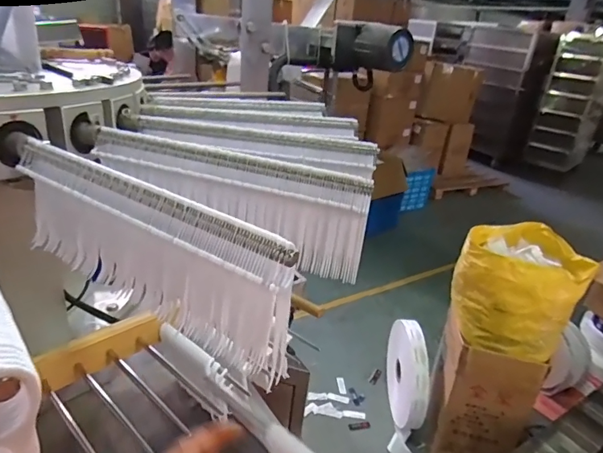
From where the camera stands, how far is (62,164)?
0.264m

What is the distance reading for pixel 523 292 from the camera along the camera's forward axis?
48.03 inches

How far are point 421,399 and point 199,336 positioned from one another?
150.2 cm

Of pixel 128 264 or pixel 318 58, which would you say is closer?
pixel 128 264

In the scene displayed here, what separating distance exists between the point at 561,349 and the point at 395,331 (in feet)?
2.509

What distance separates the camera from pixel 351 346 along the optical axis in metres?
2.082

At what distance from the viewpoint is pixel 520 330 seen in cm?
124.1

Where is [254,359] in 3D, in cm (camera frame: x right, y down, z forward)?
(-2.3, 6.5, 20.8)

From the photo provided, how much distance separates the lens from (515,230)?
1.539 metres

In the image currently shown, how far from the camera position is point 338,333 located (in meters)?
2.138

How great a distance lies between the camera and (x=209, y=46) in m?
0.967

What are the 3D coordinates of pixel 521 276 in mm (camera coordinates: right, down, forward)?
(627, 141, 1214)

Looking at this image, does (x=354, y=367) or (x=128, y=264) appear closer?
(x=128, y=264)

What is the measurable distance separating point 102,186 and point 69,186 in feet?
0.084

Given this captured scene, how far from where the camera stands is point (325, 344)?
207.3cm

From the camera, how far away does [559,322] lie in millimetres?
1269

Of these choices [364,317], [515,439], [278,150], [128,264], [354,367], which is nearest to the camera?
[128,264]

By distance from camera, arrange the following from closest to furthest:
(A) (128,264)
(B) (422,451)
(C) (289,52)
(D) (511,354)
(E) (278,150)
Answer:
(A) (128,264), (E) (278,150), (C) (289,52), (D) (511,354), (B) (422,451)

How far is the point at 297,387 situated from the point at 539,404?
5.311ft

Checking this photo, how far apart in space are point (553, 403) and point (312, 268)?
1.995m

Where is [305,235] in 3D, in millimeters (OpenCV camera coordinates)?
(3, 6, 304)

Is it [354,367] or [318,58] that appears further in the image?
[354,367]

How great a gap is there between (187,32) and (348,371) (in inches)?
60.94
